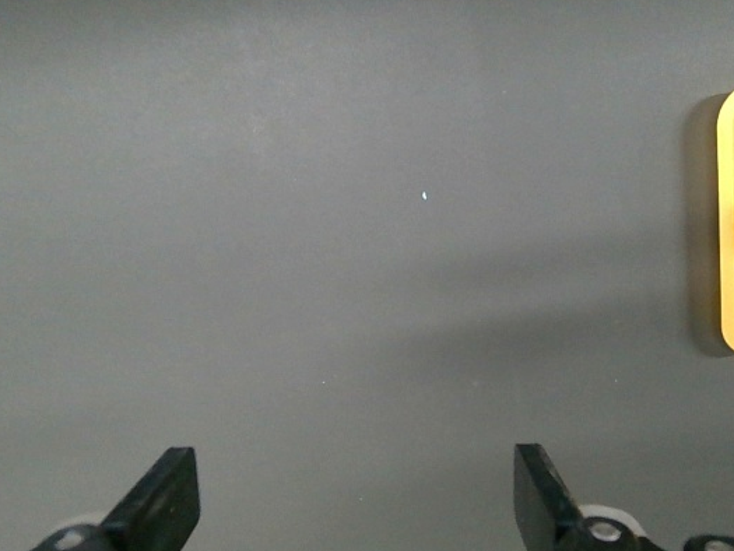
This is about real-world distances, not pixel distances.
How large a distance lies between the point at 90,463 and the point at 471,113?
21.82 inches

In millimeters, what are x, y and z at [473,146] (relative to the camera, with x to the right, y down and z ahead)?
(102, -124, 516)

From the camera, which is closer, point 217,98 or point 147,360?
point 217,98

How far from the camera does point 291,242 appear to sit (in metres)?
0.545

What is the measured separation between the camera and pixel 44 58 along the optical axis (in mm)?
519

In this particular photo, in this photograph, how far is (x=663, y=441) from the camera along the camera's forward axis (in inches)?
22.50

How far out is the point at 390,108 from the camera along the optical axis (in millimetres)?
512

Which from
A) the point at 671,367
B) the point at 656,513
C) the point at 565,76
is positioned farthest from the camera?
the point at 656,513

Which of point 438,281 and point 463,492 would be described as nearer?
point 438,281

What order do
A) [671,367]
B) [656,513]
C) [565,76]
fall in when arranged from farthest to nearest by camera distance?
1. [656,513]
2. [671,367]
3. [565,76]

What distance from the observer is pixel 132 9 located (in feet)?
1.659

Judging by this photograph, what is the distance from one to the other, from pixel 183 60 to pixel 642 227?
470 mm

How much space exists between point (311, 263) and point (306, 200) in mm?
63

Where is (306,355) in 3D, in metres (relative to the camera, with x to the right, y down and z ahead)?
(-0.062, 0.084, 0.571)

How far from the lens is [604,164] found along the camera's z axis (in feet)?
1.681

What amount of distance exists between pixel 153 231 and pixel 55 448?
0.275 m

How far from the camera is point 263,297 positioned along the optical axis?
22.02 inches

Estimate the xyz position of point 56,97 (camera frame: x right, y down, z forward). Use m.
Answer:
(-0.296, -0.170, 0.527)

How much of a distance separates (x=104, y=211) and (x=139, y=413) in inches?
8.58

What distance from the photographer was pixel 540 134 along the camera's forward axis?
1.673 ft

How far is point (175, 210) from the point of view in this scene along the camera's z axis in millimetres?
544

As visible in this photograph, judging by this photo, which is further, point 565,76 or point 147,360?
point 147,360

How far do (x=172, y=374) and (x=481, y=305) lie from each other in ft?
1.092
